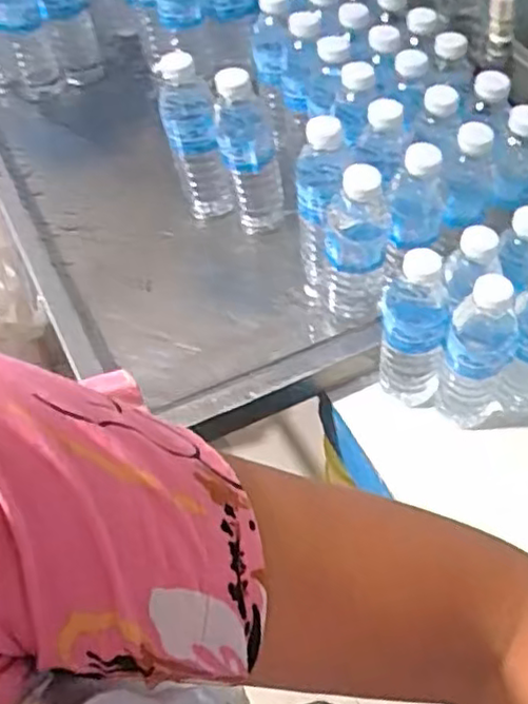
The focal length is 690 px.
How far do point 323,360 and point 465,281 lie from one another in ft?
0.521

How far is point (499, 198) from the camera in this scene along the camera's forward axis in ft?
2.217

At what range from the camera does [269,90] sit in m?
0.870

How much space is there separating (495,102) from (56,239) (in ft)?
1.615

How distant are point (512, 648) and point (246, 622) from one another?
111mm

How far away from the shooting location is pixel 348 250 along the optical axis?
62.8 cm

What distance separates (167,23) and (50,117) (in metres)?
0.206

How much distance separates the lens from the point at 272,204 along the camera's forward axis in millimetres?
796

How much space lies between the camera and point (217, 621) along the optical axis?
203 mm

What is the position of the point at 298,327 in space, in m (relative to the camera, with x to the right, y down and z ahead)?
(0.039, -0.022, 0.709)

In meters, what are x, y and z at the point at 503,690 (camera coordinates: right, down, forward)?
(0.094, 0.133, 0.249)

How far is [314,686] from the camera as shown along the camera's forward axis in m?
0.253

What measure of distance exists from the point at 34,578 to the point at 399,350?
1.597 ft

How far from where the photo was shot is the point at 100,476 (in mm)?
190

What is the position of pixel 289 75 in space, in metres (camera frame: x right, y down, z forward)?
(0.036, -0.309, 0.828)

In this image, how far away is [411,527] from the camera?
0.250 meters

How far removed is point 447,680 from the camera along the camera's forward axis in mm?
254
